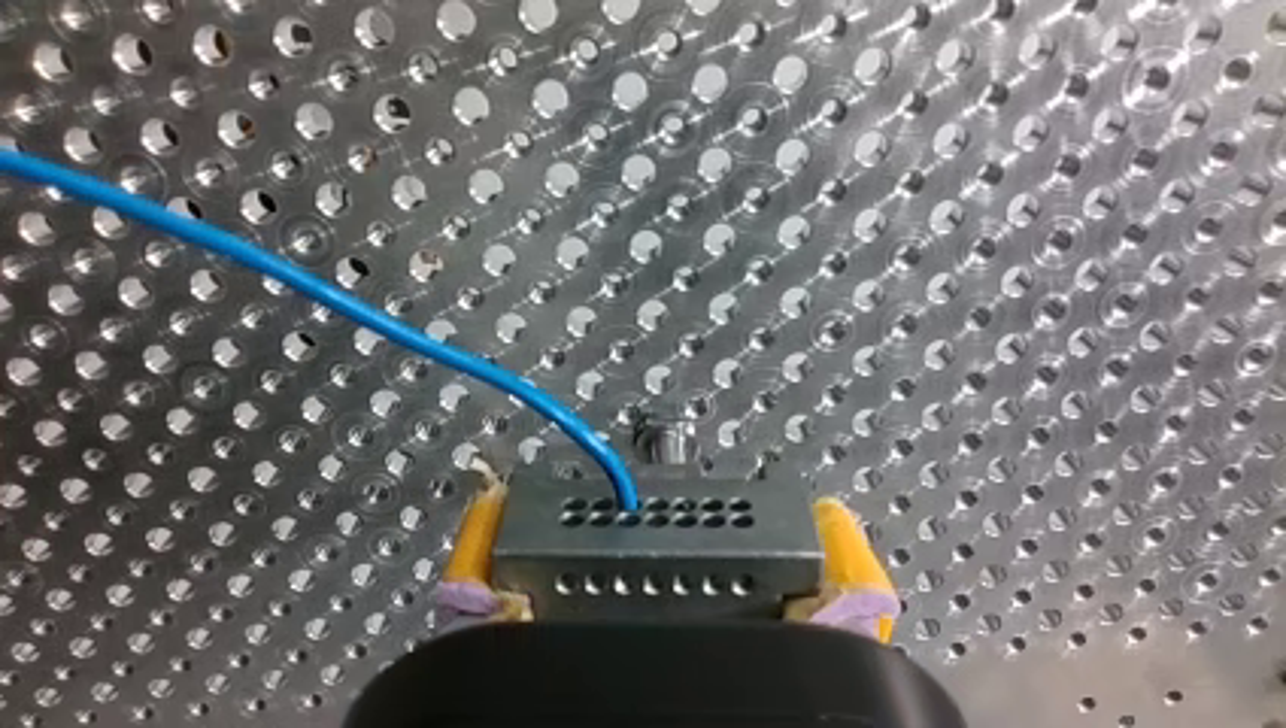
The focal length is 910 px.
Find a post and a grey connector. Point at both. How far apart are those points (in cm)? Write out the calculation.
Post: pixel (653, 444), depth ≈ 26.7 cm
Grey connector: pixel (729, 574), depth ≈ 13.8 cm
Difference in the image plane ≈ 1.6 cm
Depth difference = 26.7 - 13.8 = 12.9 cm
Total distance = √(difference in the image plane² + depth difference²) = √(1.6² + 12.9²) = 13.0 cm
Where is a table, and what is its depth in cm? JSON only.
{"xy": [984, 229], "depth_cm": 24.3}
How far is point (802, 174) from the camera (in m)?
0.237
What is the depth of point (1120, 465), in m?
0.276
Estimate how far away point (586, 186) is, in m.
0.238
